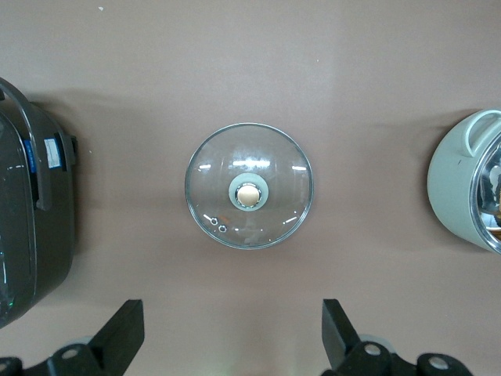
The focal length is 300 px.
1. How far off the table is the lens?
55.9 centimetres.
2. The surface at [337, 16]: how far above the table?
0.0 centimetres.
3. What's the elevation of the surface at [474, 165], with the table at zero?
11.5 centimetres.
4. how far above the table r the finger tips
41.0 centimetres.
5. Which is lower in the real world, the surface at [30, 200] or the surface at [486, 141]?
The surface at [486, 141].
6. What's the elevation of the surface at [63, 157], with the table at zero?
6.6 centimetres.
